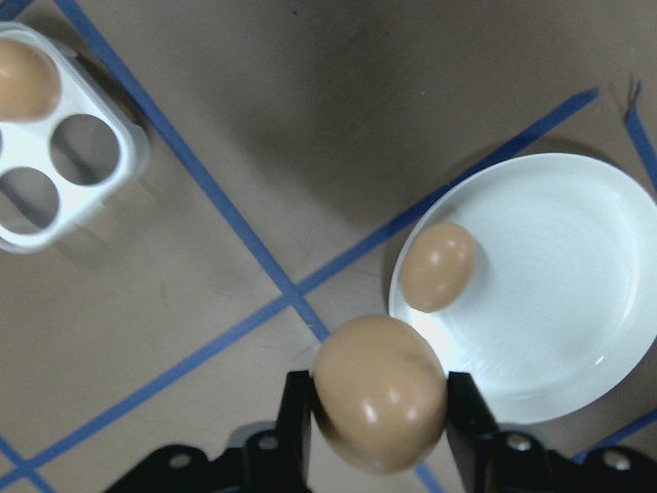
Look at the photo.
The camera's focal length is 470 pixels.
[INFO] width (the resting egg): 4.3 centimeters.
